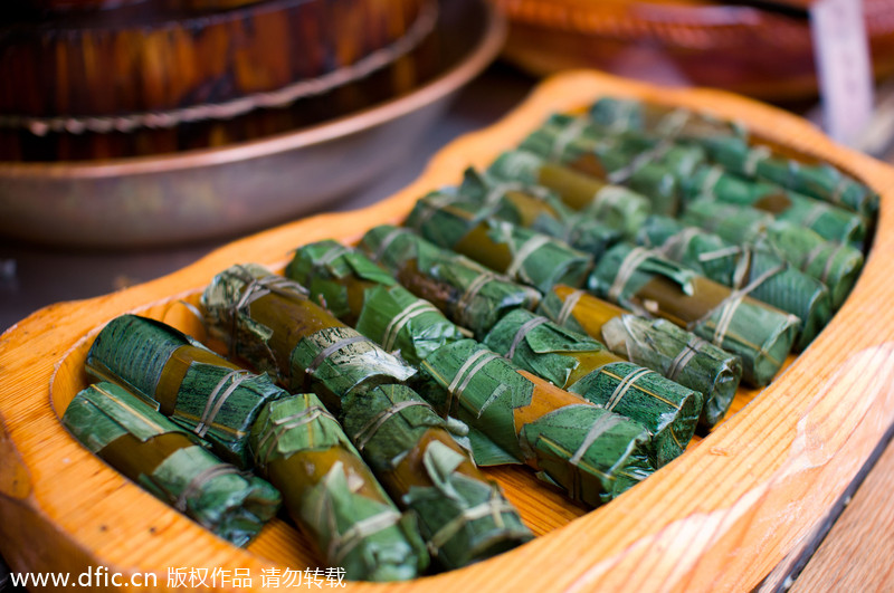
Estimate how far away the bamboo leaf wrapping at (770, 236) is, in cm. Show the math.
Edges: (697, 198), (852, 289)
True size ≈ 14.1 cm
Size in pixels = sqrt((852 - 697)^2 + (289 - 198)^2) = 180 px
Focal length ≈ 1110 px
Depth = focal length * true size / size in pixels = 1110 * 14.1 / 180 = 87.0 cm
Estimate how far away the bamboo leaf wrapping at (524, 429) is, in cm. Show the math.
Edges: (418, 365), (644, 479)
True size ≈ 15.6 cm
Size in pixels = sqrt((644 - 418)^2 + (479 - 365)^2) = 253 px
Depth = focal length * true size / size in pixels = 1110 * 15.6 / 253 = 68.4 cm
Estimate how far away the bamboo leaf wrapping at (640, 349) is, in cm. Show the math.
Edges: (557, 285), (729, 407)
True size ≈ 14.3 cm
Size in pixels = sqrt((729 - 557)^2 + (407 - 285)^2) = 211 px
Depth = focal length * true size / size in pixels = 1110 * 14.3 / 211 = 75.2 cm
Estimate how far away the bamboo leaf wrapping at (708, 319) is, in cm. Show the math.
Edges: (607, 252), (786, 359)
True size ≈ 15.0 cm
Size in pixels = sqrt((786 - 607)^2 + (359 - 252)^2) = 209 px
Depth = focal length * true size / size in pixels = 1110 * 15.0 / 209 = 79.7 cm
